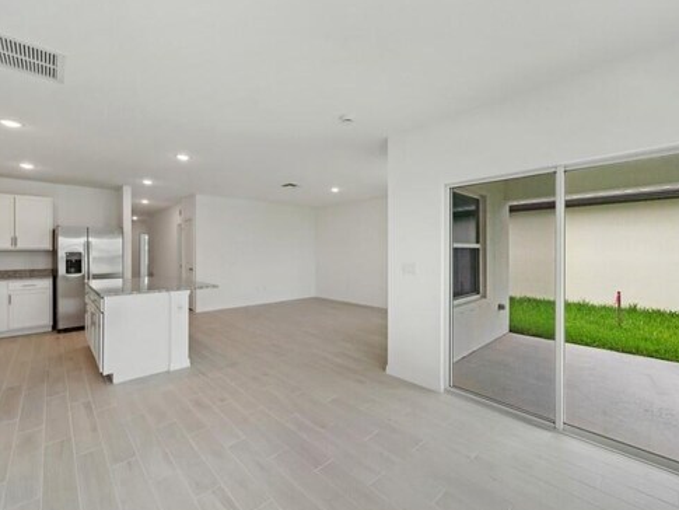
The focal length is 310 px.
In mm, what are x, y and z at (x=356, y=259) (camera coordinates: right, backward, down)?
(422, -8064, 109)

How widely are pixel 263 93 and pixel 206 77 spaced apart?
0.44m

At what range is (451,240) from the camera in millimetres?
3102

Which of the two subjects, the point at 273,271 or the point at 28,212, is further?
the point at 273,271

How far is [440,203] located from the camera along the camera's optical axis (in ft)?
10.0

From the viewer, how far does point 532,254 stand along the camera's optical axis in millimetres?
2727

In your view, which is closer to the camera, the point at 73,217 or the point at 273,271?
the point at 73,217

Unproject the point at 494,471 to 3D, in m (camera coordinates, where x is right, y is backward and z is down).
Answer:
(0.99, -2.04, 1.37)

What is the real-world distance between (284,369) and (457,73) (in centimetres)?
335

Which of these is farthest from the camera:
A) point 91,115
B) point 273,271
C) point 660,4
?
point 273,271

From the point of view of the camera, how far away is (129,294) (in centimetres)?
329

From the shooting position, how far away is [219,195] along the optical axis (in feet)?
23.2

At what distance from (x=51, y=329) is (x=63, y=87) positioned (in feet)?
15.3

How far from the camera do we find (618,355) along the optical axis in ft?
8.07

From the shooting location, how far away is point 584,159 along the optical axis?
2273mm

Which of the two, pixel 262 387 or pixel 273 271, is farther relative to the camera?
pixel 273 271

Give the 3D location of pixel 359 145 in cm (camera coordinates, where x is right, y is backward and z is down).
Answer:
(23, -376, -134)

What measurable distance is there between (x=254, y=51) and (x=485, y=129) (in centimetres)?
201

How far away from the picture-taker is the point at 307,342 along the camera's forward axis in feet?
15.4

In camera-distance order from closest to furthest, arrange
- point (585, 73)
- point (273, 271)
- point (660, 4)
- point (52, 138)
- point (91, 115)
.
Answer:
1. point (660, 4)
2. point (585, 73)
3. point (91, 115)
4. point (52, 138)
5. point (273, 271)

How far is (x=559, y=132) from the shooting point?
2.38 meters

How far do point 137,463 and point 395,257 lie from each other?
2739 mm

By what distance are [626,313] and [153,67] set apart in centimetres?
385
